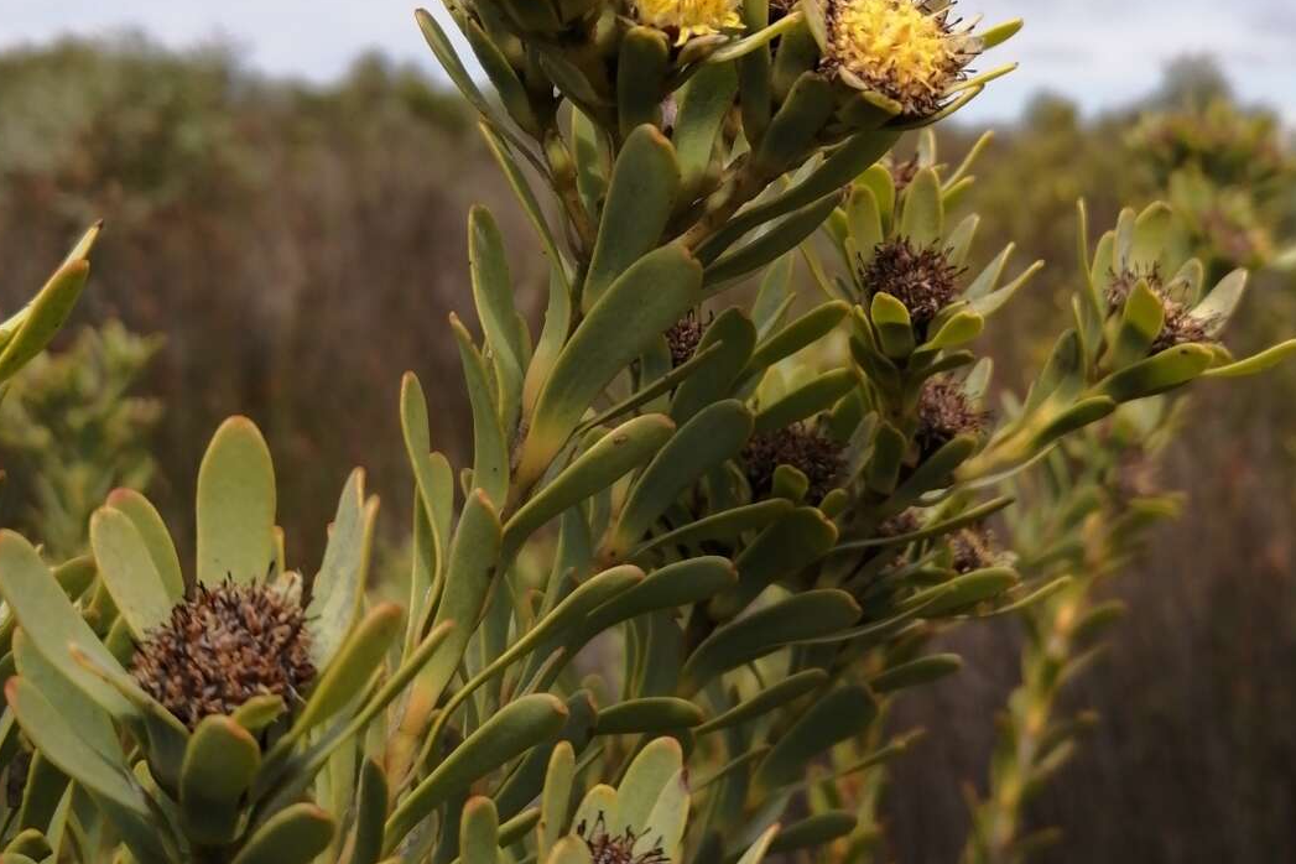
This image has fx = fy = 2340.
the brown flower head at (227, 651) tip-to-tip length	0.8 in
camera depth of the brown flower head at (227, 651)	10.6 in
